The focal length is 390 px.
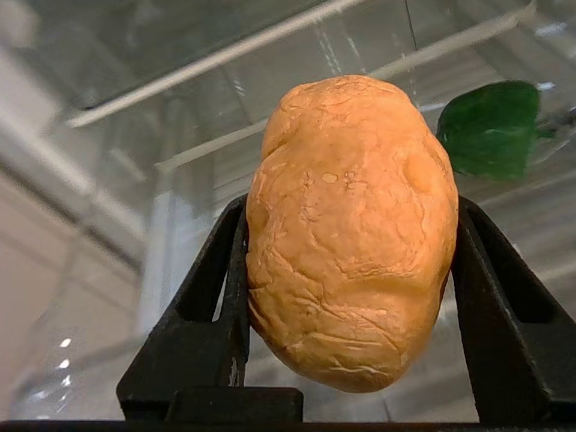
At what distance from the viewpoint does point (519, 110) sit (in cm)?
29.5

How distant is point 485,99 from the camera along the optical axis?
311 millimetres

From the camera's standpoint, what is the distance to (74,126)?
0.367 m

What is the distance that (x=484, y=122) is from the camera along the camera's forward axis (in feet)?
1.022

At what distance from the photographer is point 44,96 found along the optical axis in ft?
1.124

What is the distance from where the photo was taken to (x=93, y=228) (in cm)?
43.4
